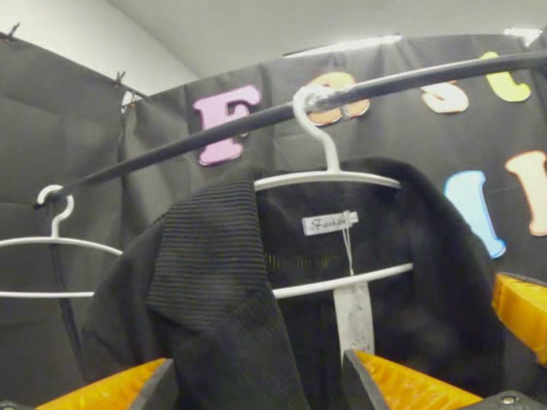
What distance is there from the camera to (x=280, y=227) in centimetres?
27.2

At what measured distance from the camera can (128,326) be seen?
0.18 metres

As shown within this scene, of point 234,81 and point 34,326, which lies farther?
point 234,81

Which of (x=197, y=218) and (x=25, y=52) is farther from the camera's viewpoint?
(x=25, y=52)

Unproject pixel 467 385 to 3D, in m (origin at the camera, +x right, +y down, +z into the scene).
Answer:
(0.171, 0.178, 0.198)

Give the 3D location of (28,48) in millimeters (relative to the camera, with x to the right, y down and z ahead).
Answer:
(-978, -719, 858)

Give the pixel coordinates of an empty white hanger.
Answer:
[15, 266]

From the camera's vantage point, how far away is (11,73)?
2.545 ft

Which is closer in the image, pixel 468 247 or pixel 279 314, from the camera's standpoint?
pixel 279 314

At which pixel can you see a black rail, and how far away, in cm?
[417,79], 26.4 cm

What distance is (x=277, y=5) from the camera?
6.781 ft

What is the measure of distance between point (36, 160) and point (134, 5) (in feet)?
6.35

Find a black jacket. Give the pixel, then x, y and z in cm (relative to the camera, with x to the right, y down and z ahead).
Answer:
[216, 284], at (-3.4, 5.5, 18.7)

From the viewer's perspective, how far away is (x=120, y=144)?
126.3 centimetres

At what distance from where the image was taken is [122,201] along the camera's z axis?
3.864 feet

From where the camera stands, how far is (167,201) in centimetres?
113.7

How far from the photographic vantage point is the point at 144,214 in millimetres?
1138

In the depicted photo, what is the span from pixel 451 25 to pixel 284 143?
229.8 cm

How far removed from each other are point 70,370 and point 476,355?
1060 mm

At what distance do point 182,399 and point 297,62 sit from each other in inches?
52.53

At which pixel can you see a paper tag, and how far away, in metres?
(352, 315), 0.266 metres
